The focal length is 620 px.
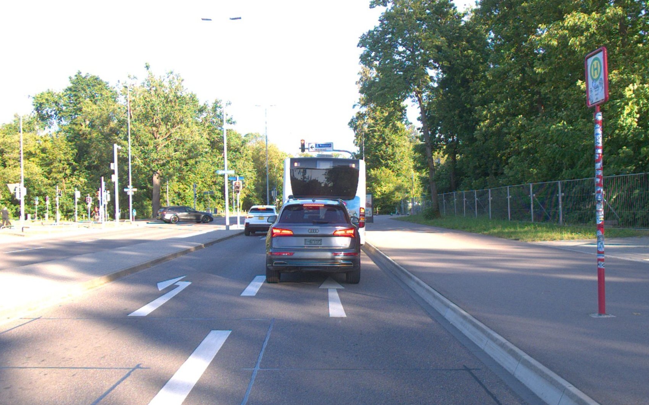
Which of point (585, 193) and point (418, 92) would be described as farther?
point (418, 92)

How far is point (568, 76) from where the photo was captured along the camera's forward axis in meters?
28.4

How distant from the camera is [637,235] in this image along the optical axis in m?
20.4

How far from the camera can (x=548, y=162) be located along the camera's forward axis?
100 ft

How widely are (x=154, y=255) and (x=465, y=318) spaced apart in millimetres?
11266

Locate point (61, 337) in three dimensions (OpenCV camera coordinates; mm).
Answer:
(-2981, 1468, 7050)

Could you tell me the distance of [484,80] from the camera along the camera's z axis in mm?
42234

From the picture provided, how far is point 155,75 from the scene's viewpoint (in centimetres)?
7490

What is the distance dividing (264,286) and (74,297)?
333 cm

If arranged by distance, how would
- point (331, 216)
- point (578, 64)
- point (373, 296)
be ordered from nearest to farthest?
point (373, 296) < point (331, 216) < point (578, 64)

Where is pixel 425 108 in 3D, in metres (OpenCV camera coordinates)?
(7.44, -6.65, 45.67)

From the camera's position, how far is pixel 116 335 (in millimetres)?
7170

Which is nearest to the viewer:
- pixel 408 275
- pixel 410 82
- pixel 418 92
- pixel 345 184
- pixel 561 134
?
pixel 408 275

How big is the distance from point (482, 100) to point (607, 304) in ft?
119

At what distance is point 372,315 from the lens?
8.74 metres

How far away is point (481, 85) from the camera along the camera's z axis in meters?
42.0

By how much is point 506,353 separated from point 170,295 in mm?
6156

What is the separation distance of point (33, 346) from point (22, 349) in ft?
0.50

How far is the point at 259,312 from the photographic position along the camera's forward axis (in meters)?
8.92

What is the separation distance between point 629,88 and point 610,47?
57.0 feet

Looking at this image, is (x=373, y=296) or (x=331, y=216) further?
(x=331, y=216)

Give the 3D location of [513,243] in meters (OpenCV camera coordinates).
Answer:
(5.92, 1.22, 19.40)

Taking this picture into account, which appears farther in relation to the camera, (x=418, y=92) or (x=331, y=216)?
(x=418, y=92)
